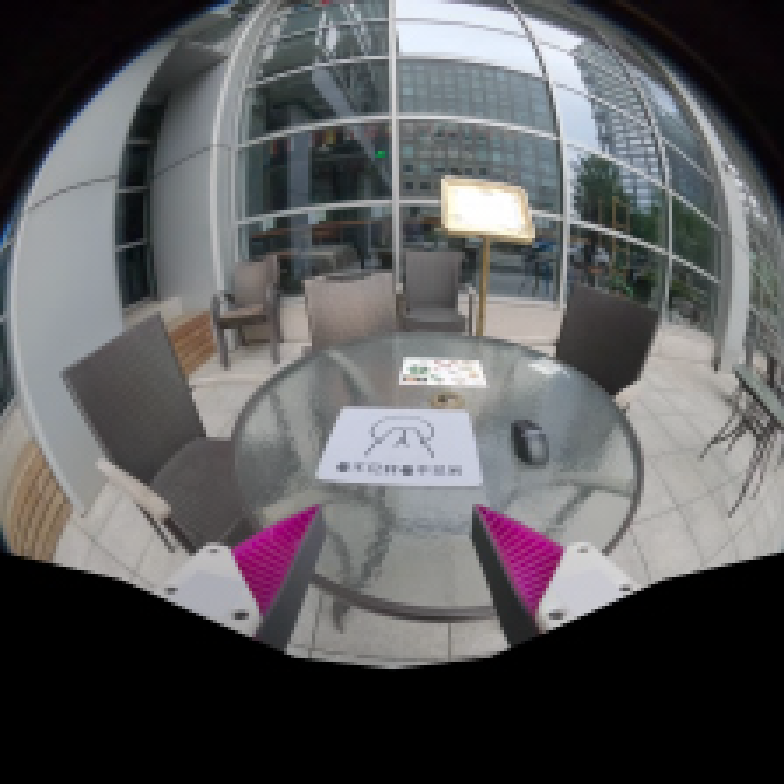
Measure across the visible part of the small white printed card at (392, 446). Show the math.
Real span ≈ 26.7 cm
Opposite edges: (328, 444), (475, 450)
Apparent span = √((475 - 328)² + (450 - 444)²) = 147 px
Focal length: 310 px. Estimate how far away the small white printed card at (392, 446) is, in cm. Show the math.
Distance from the camera = focal length · real span / apparent span = 310 · 26.7 / 147 = 56.3 cm
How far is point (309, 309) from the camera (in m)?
1.523
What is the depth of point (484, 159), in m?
2.333
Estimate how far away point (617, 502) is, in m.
0.385
